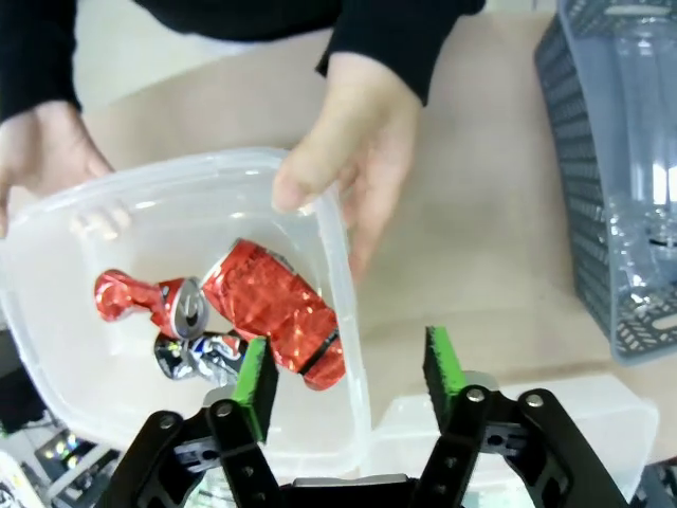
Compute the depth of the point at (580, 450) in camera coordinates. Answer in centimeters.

7.4 cm

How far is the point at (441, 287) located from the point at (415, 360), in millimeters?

92 mm

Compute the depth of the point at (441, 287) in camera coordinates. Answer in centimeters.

39.5 cm

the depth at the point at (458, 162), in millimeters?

361 mm

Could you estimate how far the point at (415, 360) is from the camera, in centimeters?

42.2 cm

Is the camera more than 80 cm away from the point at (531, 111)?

nope

